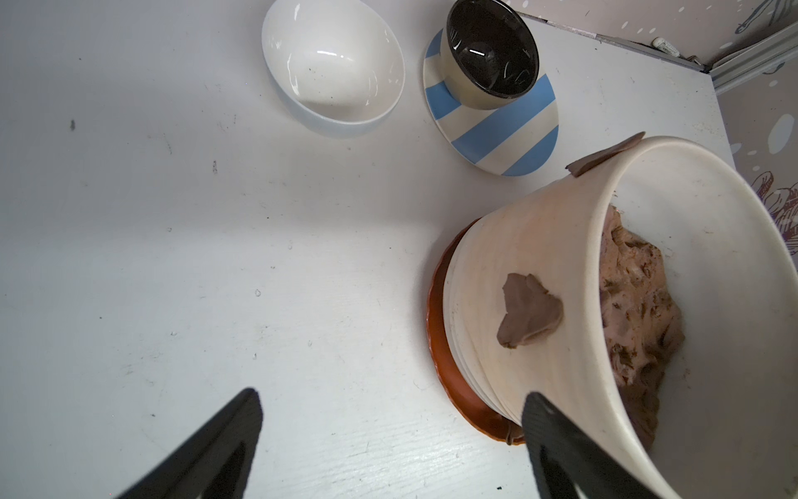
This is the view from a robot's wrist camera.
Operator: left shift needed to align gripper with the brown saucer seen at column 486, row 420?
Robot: nope
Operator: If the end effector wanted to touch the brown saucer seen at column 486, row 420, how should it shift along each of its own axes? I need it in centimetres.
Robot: right by 8.9 cm, down by 17.6 cm, forward by 10.7 cm
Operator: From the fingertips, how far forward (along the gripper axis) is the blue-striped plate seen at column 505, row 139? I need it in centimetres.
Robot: 30.9 cm
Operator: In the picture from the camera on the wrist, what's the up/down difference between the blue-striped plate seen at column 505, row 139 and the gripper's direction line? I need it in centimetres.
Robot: up by 3.8 cm
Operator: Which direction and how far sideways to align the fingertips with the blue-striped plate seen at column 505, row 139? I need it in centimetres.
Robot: right by 14.1 cm
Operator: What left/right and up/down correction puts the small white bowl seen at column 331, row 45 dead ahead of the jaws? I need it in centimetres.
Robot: left by 6.0 cm, up by 12.5 cm
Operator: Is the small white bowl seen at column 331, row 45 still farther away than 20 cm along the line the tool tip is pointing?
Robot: yep
